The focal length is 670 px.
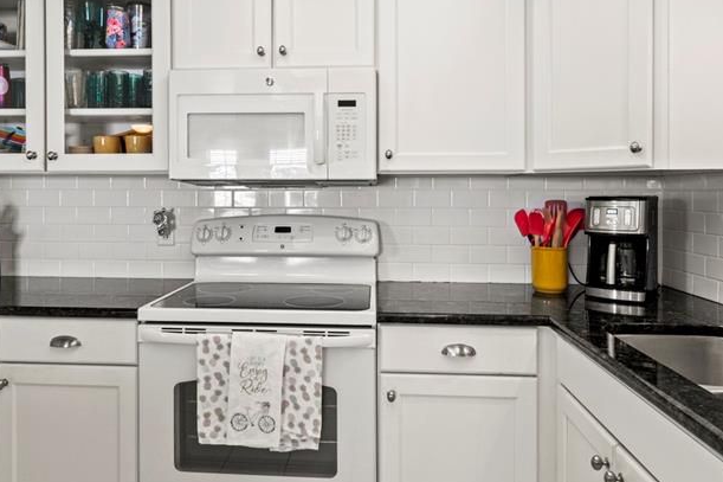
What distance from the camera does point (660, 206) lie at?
8.99 feet

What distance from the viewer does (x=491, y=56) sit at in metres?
2.44

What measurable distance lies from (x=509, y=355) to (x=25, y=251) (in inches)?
80.9

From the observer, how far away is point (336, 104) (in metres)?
2.40

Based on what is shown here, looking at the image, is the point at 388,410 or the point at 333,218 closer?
the point at 388,410

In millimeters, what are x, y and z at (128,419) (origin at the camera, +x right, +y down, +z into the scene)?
(-758, 580, 2134)

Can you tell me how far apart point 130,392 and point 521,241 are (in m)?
1.60

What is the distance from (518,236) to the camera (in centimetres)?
277

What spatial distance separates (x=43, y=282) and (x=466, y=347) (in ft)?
5.65

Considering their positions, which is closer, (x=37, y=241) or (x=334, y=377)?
(x=334, y=377)

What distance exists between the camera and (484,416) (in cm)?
213

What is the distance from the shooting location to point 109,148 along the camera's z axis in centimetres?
252

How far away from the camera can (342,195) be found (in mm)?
2769

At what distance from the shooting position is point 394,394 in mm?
2120

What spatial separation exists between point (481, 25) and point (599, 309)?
1.07m

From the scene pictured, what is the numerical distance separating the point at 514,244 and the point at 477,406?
85cm

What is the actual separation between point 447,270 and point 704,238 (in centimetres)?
92

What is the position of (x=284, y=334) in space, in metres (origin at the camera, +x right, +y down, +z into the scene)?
(-0.24, 0.29, 2.06)

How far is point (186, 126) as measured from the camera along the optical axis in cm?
240

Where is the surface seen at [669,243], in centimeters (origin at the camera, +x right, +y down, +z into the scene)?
(118, 1, 268)
